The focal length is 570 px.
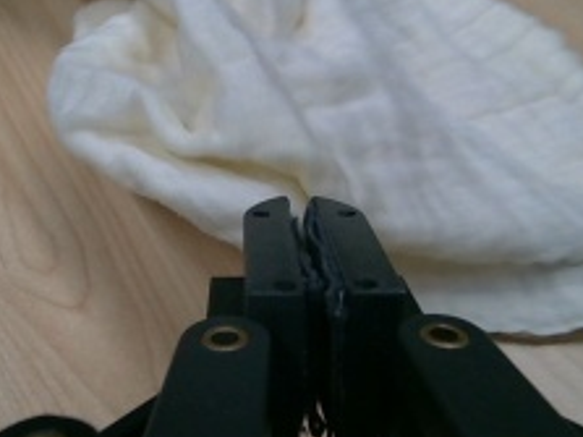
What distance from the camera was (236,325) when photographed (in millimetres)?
72

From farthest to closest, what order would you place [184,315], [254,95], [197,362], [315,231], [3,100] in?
[3,100], [184,315], [254,95], [315,231], [197,362]

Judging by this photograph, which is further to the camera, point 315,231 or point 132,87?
point 132,87

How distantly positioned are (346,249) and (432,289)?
65 mm

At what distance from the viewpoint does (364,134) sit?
129 mm

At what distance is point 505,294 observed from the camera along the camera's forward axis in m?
0.145

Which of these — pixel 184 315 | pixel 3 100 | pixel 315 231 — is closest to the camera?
pixel 315 231

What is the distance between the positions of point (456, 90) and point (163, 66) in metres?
0.093

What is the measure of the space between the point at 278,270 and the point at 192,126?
0.060 m

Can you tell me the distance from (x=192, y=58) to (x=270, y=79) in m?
0.022

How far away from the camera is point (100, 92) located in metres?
0.131

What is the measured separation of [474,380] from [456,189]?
0.077 meters

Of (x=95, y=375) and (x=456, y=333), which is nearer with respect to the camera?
(x=456, y=333)

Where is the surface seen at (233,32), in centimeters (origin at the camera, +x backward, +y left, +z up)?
(-13.2, 1.4, 4.4)

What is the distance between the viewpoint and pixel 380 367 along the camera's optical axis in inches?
2.97

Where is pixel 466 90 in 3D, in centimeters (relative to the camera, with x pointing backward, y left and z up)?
(-18.4, -5.5, 4.1)

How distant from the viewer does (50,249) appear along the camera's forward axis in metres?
0.147

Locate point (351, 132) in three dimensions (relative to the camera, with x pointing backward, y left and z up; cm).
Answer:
(-12.9, -1.3, 1.9)

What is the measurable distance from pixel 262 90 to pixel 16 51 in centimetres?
10.7

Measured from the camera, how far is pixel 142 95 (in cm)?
13.3

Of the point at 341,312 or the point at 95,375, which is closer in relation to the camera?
the point at 341,312

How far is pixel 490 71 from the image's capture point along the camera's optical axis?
0.616 feet

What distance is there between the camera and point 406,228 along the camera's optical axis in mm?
125
